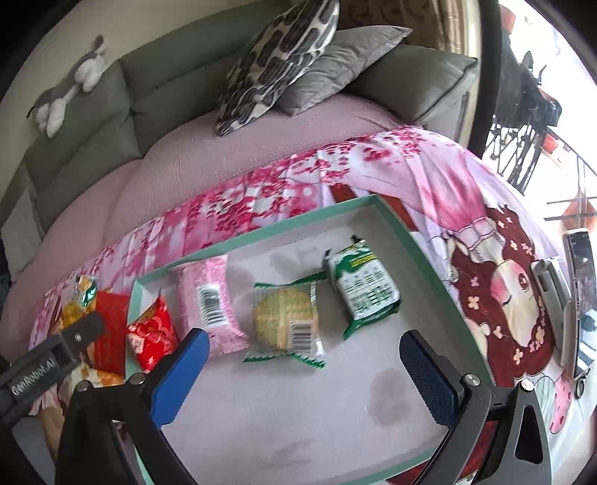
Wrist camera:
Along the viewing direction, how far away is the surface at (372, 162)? 12.0 in
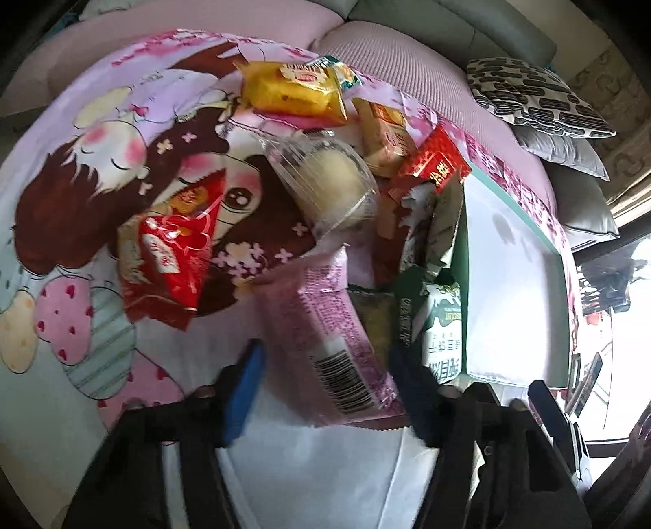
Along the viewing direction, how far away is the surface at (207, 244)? 4.8 in
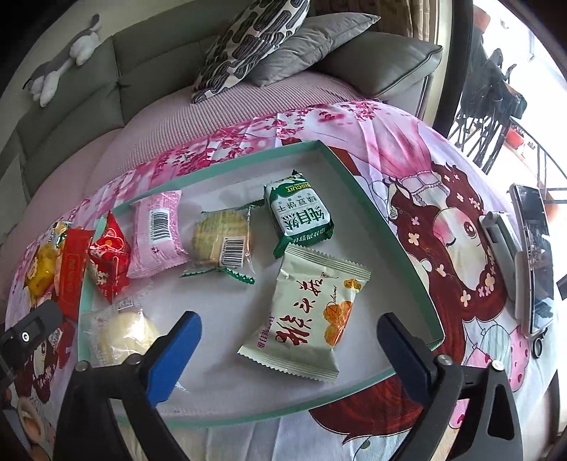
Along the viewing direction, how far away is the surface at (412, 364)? 2.6 in
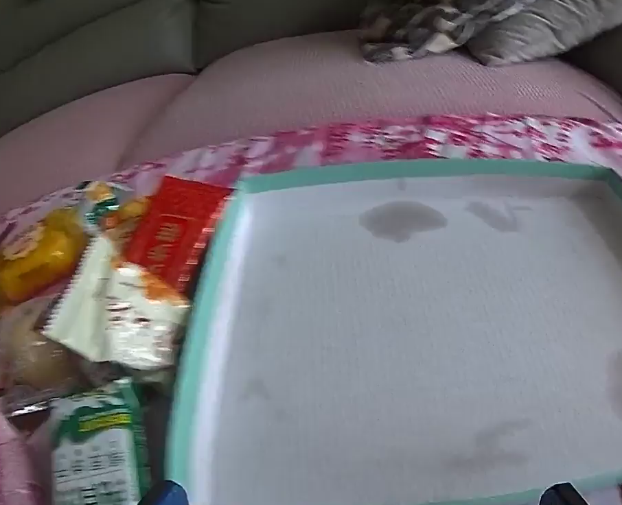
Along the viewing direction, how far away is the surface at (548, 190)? 11.5 in
